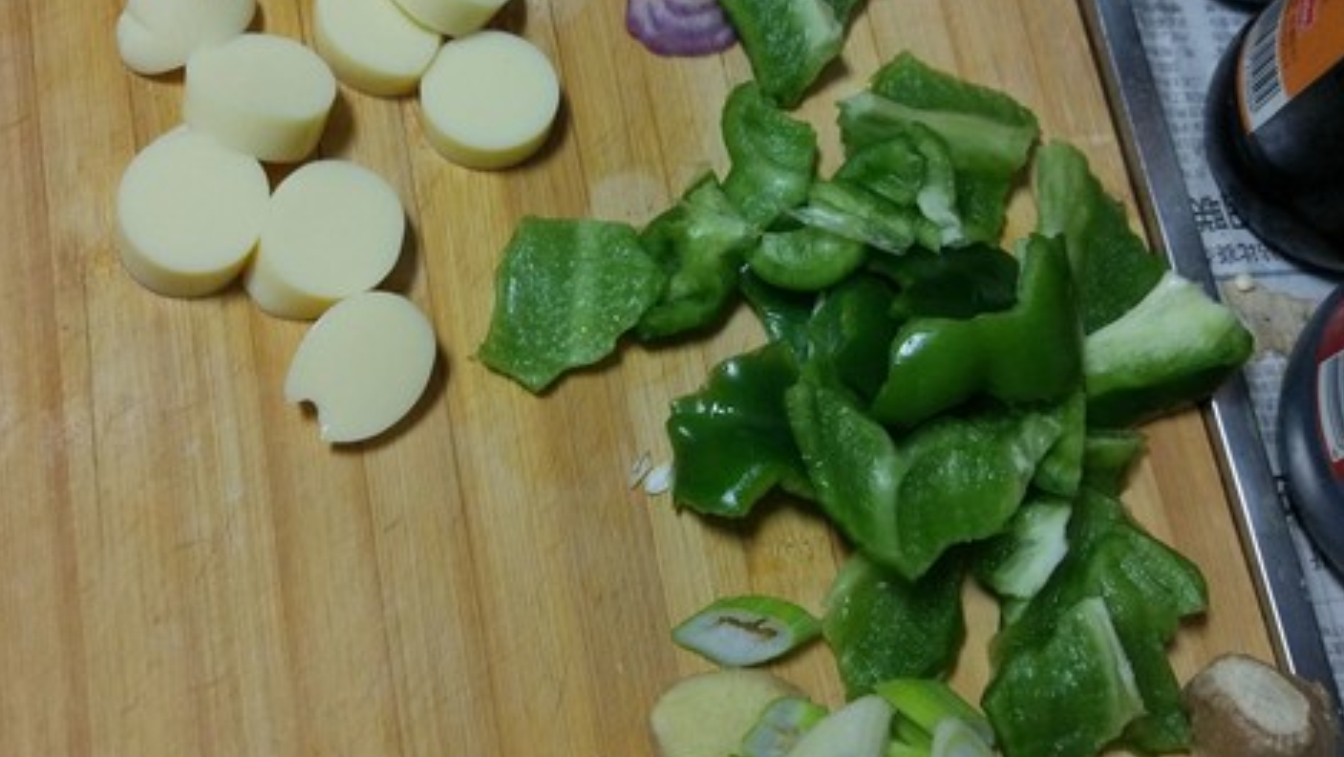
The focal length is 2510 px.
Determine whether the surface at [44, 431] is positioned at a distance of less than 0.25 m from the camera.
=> No
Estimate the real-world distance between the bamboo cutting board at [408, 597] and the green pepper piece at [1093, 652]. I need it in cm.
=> 12.7 cm
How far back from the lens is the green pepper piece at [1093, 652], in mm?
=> 461 mm
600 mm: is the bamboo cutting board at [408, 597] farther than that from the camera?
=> No
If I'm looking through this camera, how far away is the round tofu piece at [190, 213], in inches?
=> 18.4 in
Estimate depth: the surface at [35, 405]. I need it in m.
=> 0.464 m
